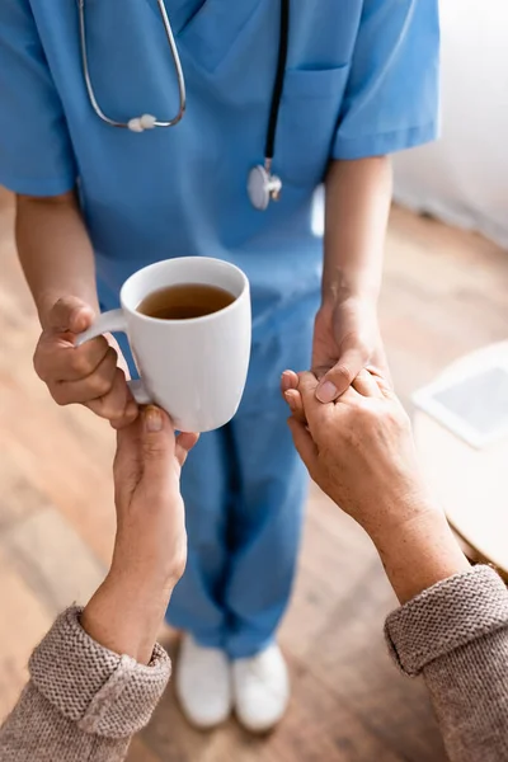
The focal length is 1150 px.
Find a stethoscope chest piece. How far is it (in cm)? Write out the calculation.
Location: (263, 187)
Edges: (260, 164), (263, 211)
Span in pixels = √((263 - 260)² + (211 - 164)²) = 47 px
Actual span ≈ 4.6 cm
Distance = focal length × actual span / span in pixels = 1150 × 4.6 / 47 = 112.6 cm
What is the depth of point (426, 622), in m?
0.92
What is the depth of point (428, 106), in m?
1.20
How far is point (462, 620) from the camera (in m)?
0.90
